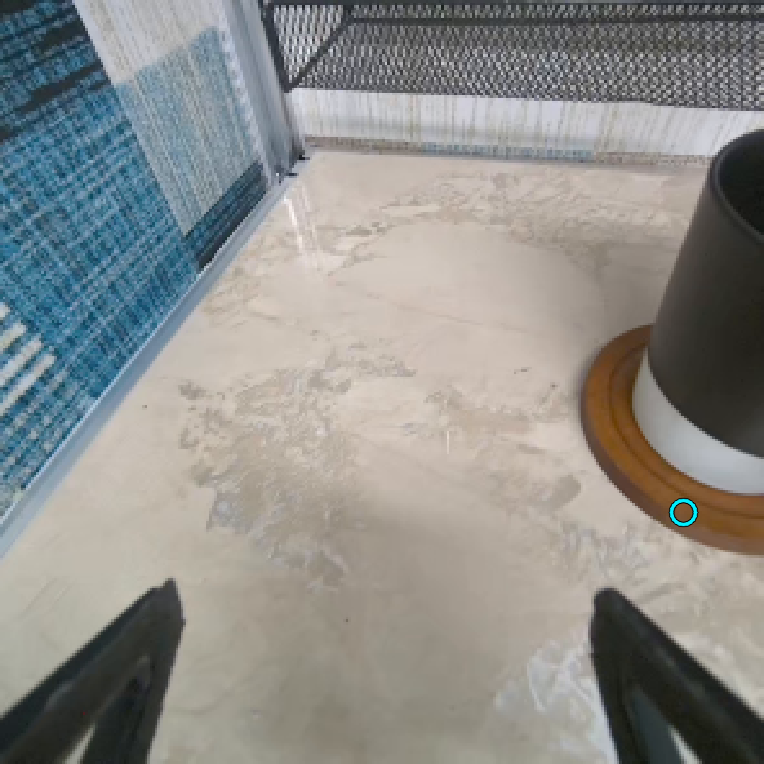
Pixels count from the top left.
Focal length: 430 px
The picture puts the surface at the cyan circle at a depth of 17 centimeters.
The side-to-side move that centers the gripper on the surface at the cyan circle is 12 centimeters right.
